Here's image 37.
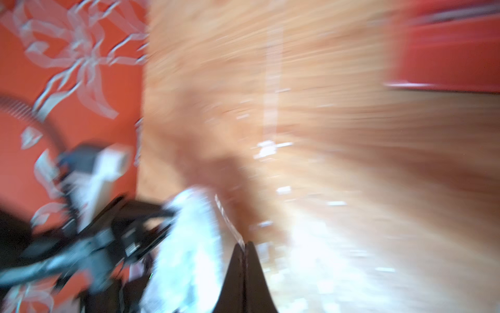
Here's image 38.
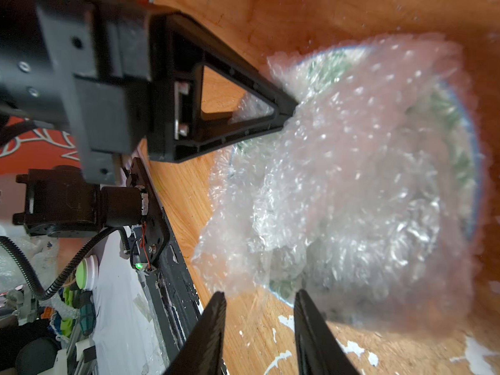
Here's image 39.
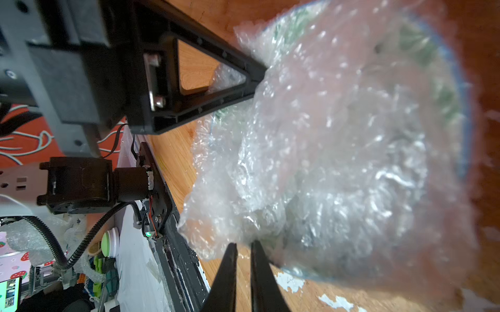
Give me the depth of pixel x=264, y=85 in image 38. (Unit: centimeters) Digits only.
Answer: 11.4
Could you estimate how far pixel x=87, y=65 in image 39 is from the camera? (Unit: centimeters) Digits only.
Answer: 6.6
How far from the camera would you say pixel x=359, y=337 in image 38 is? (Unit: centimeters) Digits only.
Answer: 13.5
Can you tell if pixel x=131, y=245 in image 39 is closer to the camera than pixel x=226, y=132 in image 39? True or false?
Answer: False
